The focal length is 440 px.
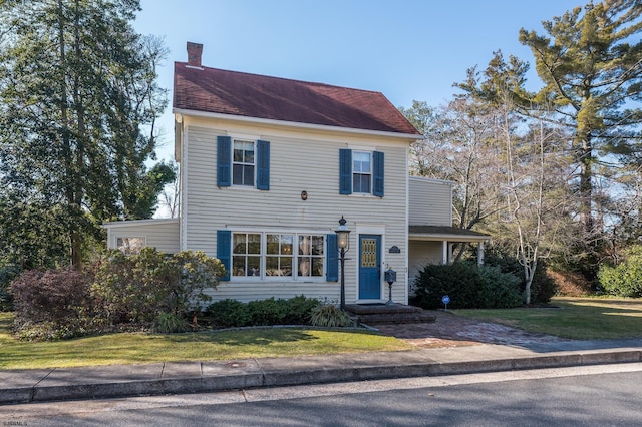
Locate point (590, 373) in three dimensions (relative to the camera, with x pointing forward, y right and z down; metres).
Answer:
(6.99, 4.30, 2.55)

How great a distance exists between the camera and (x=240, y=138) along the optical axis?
40.7 feet

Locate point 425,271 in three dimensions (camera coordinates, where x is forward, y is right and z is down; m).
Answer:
(15.62, 3.74, 2.06)

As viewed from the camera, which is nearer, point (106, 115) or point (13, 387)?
point (13, 387)

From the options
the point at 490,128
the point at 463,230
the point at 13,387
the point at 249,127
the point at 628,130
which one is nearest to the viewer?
the point at 13,387

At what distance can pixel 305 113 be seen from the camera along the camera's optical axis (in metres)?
13.3

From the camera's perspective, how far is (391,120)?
14.4m

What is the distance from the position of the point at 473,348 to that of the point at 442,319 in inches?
164

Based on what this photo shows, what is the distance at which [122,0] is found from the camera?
2017 cm

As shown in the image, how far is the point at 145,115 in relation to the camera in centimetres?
2523

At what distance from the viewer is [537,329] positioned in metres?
10.6

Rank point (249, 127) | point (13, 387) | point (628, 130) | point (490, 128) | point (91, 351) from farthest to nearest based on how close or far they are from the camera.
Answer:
point (628, 130)
point (490, 128)
point (249, 127)
point (91, 351)
point (13, 387)

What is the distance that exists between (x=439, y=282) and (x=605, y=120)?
18363 millimetres

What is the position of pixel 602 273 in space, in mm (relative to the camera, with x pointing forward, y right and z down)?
(22891, 14703, 3119)

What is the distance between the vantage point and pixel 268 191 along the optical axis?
1259 cm

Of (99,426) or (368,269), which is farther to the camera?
(368,269)

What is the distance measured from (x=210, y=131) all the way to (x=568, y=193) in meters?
18.8

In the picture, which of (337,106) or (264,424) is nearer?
(264,424)

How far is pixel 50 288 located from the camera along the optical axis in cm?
998

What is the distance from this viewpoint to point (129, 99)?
23844 mm

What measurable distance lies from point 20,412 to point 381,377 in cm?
465

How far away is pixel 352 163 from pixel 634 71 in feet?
68.2

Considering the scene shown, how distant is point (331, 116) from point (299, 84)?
9.04 feet
